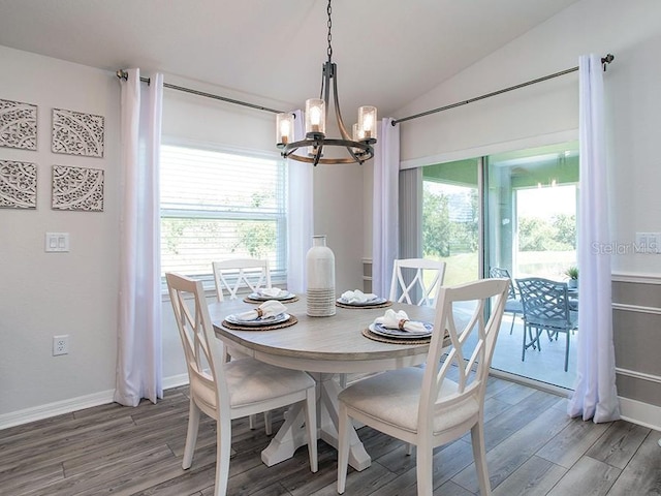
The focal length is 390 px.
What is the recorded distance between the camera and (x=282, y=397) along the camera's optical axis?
1.83m

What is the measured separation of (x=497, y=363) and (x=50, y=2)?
3.97 metres

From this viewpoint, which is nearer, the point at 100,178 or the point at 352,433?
the point at 352,433

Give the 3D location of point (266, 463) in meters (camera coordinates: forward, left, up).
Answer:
(2.00, 0.33, -1.10)

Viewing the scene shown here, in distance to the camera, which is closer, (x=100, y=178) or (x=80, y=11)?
(x=80, y=11)

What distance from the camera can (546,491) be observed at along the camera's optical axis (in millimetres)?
1804

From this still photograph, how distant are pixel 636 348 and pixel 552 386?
2.17 feet

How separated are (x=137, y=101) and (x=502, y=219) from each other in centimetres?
298

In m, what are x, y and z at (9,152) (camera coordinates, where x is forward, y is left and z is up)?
(2.42, 1.99, 0.59)

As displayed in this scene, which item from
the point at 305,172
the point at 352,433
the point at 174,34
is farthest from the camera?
the point at 305,172

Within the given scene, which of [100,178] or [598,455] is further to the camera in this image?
[100,178]

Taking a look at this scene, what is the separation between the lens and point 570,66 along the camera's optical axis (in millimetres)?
2768

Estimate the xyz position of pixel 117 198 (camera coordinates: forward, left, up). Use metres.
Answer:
(2.80, 1.53, 0.35)

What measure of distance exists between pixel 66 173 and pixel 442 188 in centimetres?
305

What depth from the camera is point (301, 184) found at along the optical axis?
11.8 feet

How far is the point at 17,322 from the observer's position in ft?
8.11

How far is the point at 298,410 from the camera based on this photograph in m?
2.13

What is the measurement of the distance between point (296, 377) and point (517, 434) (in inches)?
55.7

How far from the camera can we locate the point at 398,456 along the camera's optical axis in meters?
2.09

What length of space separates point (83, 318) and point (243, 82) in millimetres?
2149

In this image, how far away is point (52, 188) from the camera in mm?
2559

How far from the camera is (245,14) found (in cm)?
250

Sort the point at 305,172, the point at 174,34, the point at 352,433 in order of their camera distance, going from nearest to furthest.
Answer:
the point at 352,433 < the point at 174,34 < the point at 305,172
